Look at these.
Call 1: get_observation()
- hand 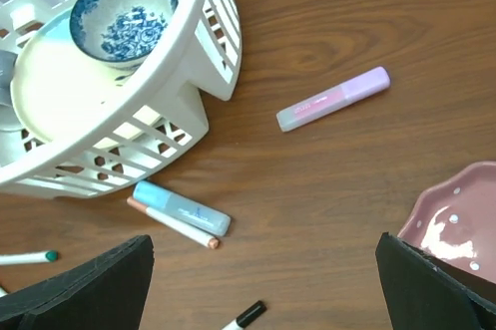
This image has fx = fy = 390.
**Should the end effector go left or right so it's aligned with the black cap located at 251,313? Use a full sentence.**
To reach the black cap located at 251,313, the hand has to go left.

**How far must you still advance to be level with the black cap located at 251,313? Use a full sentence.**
In the pointing direction, the distance still to close between the jaws and the black cap located at 251,313 is 74 mm.

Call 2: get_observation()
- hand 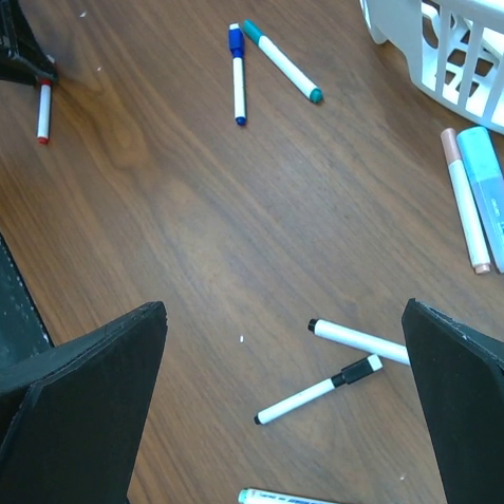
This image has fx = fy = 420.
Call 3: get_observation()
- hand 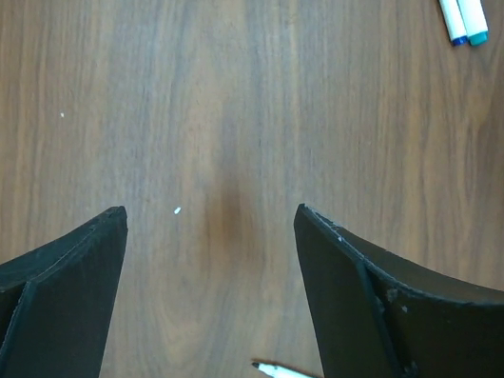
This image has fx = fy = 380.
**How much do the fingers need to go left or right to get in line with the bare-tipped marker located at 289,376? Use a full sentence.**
The lateral move that lines the hand up with the bare-tipped marker located at 289,376 is 56 mm to the right.

